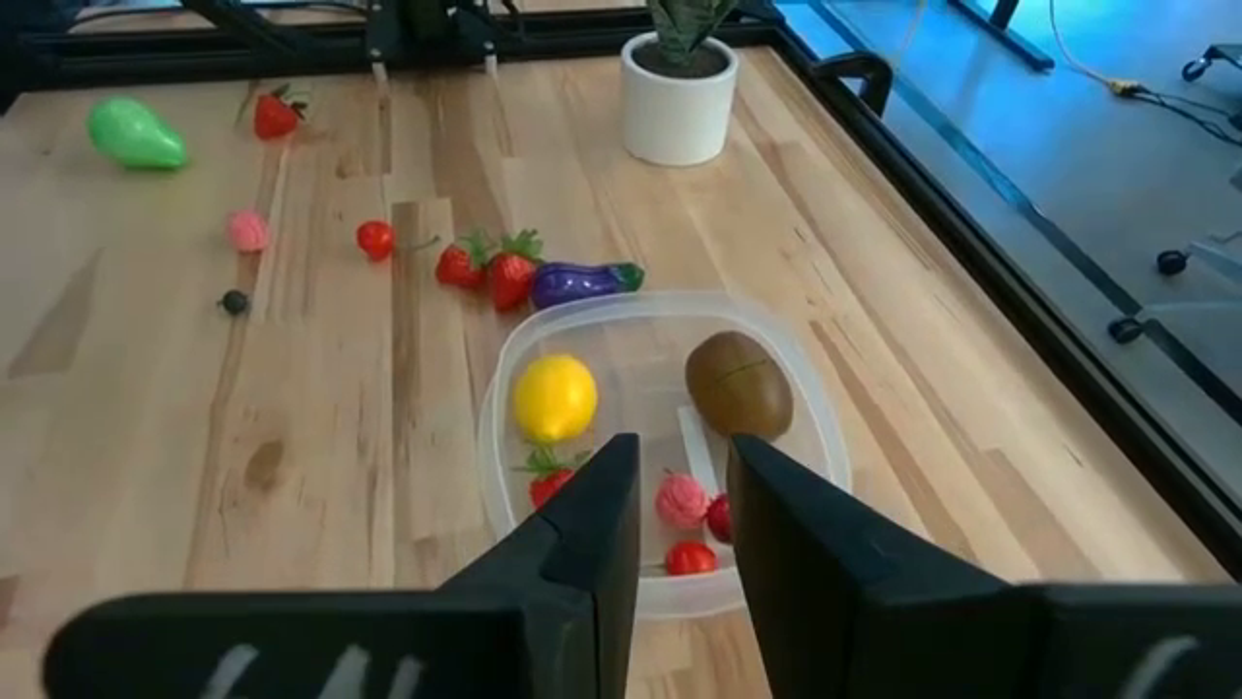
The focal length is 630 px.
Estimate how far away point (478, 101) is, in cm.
59.4
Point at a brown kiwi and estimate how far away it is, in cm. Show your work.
Location: (740, 381)
Edge pixels: (697, 410), (780, 368)
Size in the image = sqrt((780 - 697)**2 + (410 - 368)**2) = 93 px
Real size ~ 4.9 cm
Depth = focal length * real size / size in the image = 630 * 4.9 / 93 = 33.2 cm
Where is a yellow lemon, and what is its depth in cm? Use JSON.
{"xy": [554, 397], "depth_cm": 33.0}
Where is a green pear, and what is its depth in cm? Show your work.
Location: (134, 133)
Edge pixels: (122, 163), (153, 109)
Size in the image = sqrt((153 - 122)**2 + (163 - 109)**2) = 62 px
Real size ~ 4.7 cm
Depth = focal length * real size / size in the image = 630 * 4.7 / 62 = 47.8 cm
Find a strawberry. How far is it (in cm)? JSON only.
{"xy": [278, 113], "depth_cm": 52.2}
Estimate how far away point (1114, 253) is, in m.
2.094
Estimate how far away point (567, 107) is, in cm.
59.6
